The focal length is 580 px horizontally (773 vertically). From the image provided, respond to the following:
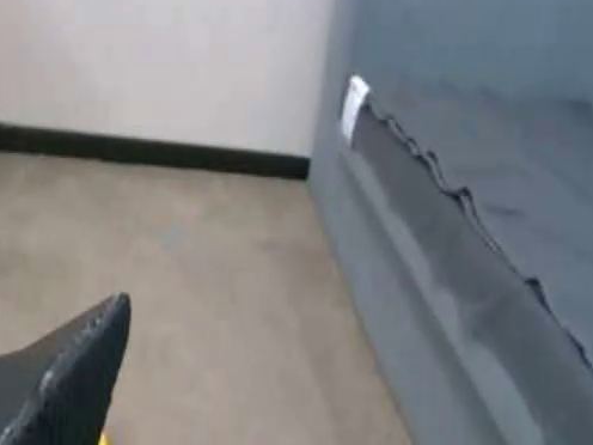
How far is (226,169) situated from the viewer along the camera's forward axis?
1.49 m

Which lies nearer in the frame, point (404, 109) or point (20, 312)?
point (20, 312)

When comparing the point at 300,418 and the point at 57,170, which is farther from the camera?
the point at 57,170

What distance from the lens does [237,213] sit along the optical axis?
1332 mm

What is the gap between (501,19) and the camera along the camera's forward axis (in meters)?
1.30

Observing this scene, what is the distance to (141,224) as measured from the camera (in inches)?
47.87

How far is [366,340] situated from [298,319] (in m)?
0.13

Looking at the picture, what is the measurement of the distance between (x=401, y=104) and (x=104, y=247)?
0.59m

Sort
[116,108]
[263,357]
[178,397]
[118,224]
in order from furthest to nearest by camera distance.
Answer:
[116,108], [118,224], [263,357], [178,397]

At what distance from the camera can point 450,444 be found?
76.4 cm

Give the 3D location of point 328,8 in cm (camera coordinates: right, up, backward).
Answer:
(7.4, 36.6, -139.8)

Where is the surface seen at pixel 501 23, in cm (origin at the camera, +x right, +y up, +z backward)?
(44.5, 32.1, -130.3)

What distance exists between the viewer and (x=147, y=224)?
1221mm

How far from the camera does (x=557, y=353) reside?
573 millimetres

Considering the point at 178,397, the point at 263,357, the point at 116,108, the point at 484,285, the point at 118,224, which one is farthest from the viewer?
the point at 116,108

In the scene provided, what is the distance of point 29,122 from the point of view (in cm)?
132.5

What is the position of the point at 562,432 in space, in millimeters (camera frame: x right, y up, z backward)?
(257, -152, -549)

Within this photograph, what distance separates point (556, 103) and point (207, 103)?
2.614 feet

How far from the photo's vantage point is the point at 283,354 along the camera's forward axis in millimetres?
993

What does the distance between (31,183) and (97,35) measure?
0.28m

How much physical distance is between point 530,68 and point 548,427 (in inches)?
36.39

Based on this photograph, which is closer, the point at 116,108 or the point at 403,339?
the point at 403,339

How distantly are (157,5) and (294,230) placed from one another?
46.8cm
